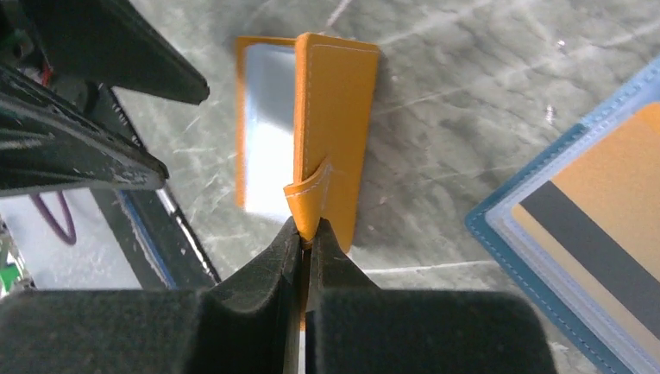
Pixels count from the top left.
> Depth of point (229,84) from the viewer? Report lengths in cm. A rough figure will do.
23 cm
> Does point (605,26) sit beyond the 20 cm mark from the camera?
nope
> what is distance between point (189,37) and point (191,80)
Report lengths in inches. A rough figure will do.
3 in
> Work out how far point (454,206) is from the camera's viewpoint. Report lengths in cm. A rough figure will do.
17 cm
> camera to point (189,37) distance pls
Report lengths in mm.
242 mm
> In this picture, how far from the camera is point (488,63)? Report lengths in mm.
144 mm
